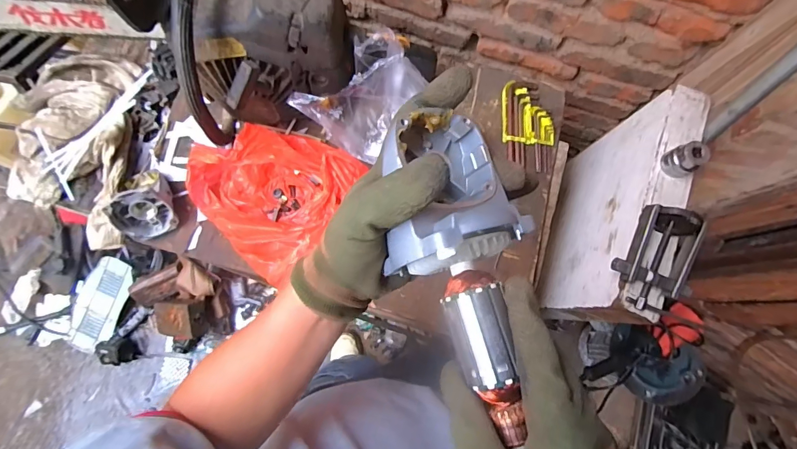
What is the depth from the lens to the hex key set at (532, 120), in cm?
69.5
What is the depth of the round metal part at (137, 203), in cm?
62.9
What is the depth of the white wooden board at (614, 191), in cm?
67.5
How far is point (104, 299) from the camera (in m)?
1.396
